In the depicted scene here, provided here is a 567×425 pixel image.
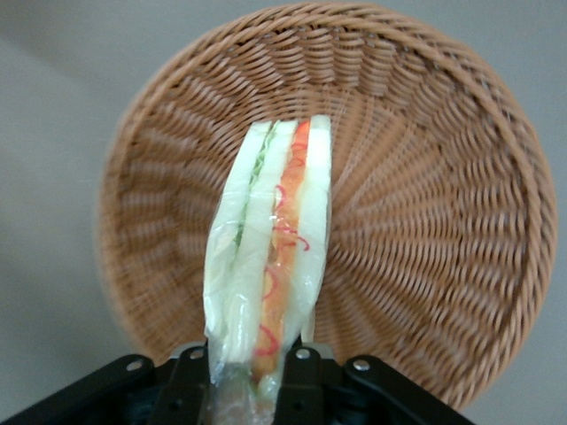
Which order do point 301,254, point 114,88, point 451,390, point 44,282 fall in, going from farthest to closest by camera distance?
point 44,282, point 114,88, point 451,390, point 301,254

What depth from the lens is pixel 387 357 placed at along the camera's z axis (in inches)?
10.23

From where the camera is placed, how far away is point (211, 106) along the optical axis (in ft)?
0.800

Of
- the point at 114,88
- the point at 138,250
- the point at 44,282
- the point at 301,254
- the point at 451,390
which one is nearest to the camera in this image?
the point at 301,254

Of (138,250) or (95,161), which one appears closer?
(138,250)

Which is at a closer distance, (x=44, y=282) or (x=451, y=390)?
(x=451, y=390)

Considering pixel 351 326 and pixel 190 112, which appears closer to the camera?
pixel 190 112

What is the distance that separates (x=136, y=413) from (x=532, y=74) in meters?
0.306

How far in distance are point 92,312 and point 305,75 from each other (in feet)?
0.888

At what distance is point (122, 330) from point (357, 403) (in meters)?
0.266

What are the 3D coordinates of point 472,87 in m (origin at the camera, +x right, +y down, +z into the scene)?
(0.106, -0.074, 0.193)

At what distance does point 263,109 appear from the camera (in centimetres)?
25.1

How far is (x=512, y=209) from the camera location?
210 mm

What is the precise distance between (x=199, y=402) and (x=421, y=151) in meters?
0.215

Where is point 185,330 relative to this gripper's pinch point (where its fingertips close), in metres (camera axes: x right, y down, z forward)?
(-0.065, 0.035, 0.101)

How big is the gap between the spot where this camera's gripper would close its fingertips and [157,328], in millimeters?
127

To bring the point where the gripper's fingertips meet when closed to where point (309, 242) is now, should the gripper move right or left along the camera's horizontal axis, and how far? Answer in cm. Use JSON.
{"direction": "right", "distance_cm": 2.2}

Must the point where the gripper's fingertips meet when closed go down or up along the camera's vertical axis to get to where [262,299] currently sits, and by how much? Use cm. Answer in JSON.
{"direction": "up", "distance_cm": 2.0}

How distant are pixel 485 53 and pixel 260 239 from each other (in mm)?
220

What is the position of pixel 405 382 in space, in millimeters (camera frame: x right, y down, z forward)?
(35, 49, 101)

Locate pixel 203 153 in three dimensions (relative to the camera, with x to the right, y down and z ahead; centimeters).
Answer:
(-6.3, -4.8, 26.2)

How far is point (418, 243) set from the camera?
248 millimetres

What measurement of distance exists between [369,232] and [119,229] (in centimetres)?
18.0

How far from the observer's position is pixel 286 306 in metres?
0.134

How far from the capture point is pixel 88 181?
0.944 feet

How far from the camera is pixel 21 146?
28.9 centimetres

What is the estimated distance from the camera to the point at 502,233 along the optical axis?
0.715 ft
